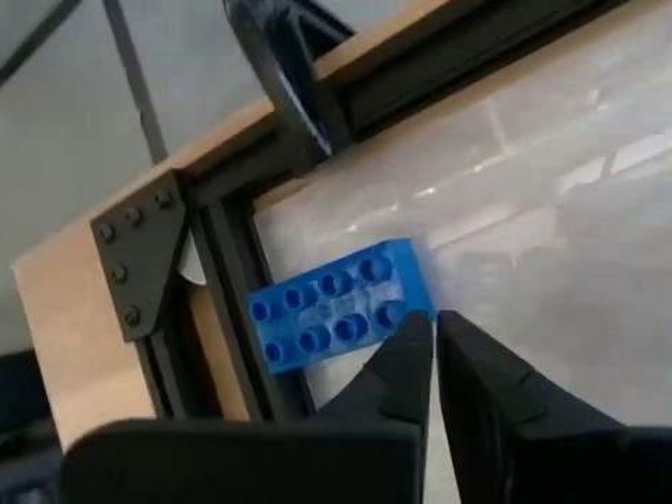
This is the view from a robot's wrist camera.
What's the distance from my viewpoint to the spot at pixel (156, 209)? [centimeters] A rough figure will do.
20 cm
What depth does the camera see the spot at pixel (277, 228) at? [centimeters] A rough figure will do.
20 cm
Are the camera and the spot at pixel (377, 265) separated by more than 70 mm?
yes
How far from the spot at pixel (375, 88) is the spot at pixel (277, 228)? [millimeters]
72 mm
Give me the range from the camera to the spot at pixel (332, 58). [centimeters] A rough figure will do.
16 cm
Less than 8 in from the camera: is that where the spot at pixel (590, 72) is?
yes
